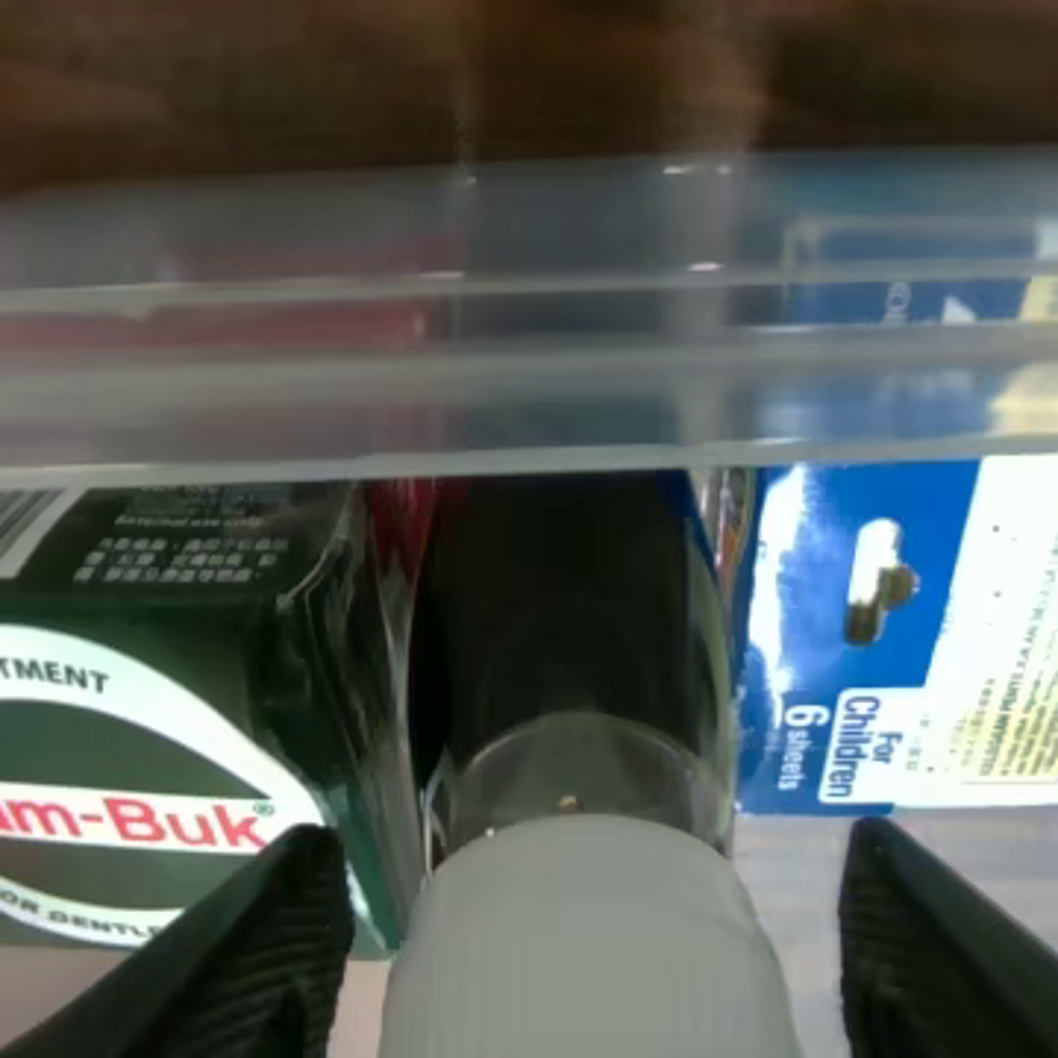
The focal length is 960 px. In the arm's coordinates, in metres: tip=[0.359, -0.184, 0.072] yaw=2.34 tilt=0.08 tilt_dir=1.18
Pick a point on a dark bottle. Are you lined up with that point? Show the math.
Dark bottle: at (562, 662)
Going straight down, the gripper lands at: (550, 492)
Gap right in the picture ≈ 0.000 m
Gap up in the picture ≈ 0.023 m (measured in the arm's xy plane; from this camera angle, the point appears below the landing spot)
Picture right, in the arm's axes = (cos(yaw), sin(yaw)) = (cos(2.34), sin(2.34)) = (-0.696, 0.718)
Picture up, in the arm's axes = (-sin(yaw), cos(yaw)) = (-0.718, -0.696)
Move = gap right · picture right + gap up · picture up = 0.000 · (-0.696, 0.718) + 0.023 · (-0.718, -0.696) = (-0.017, -0.016) m
Target = tip + move = (0.359, -0.184) + (-0.017, -0.016) = (0.342, -0.200) m
Distance to move = √((-0.017)² + (-0.016)²) = 0.023 m
Lined up (within 0.02 m)? 0.023 ≥ 0.02, so no
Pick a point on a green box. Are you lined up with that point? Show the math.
Green box: at (63, 771)
Going straight down, the gripper lands at: (550, 492)
Gap right in the picture ≈ -0.053 m
Gap up in the picture ≈ 0.003 m
Picture right, in the arm's axes = (cos(yaw), sin(yaw)) = (cos(2.34), sin(2.34)) = (-0.696, 0.718)
Picture up, in the arm's axes = (-sin(yaw), cos(yaw)) = (-0.718, -0.696)
Move = gap right · picture right + gap up · picture up = -0.053 · (-0.696, 0.718) + 0.003 · (-0.718, -0.696) = (0.035, -0.040) m
Target = tip + move = (0.359, -0.184) + (0.035, -0.040) = (0.394, -0.224) m
Distance to move = √(0.035² + (-0.040)²) = 0.053 m
Lined up (within 0.02 m)? 0.053 ≥ 0.02, so no
